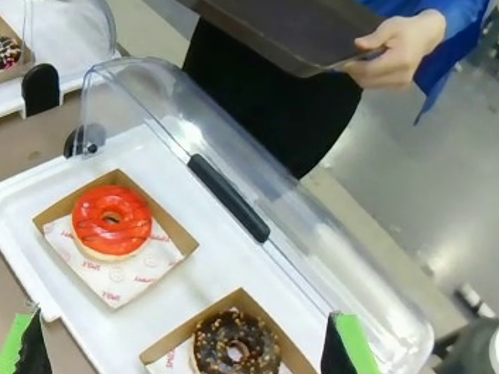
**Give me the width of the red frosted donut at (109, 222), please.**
8.8 cm

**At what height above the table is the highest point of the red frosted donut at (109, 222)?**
4.7 cm

